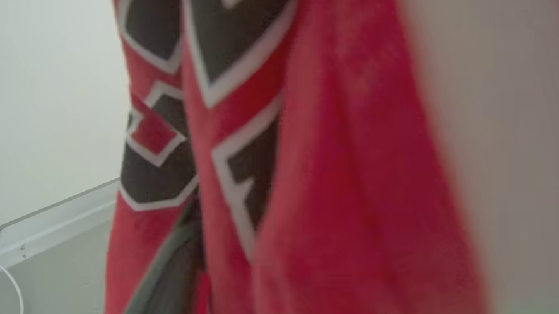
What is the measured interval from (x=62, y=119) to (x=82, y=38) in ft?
0.521

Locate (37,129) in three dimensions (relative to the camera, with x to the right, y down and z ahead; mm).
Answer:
(-452, -52, 531)

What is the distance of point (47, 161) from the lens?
0.563 meters

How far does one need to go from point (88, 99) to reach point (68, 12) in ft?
0.529

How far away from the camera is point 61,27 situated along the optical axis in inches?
19.82

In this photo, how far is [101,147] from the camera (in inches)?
25.18

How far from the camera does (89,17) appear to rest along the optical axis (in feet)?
1.750

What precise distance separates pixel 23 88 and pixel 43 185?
19.9 cm

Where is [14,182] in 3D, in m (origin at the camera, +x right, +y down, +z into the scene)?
(-0.502, 0.048, 0.529)

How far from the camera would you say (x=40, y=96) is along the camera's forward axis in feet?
1.688

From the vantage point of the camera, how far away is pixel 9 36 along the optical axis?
17.82 inches

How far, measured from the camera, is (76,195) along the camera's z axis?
2.074ft

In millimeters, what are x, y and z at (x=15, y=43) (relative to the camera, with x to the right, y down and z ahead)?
(-436, -188, 461)

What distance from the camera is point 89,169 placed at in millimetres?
635

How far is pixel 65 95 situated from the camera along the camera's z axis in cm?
54.8
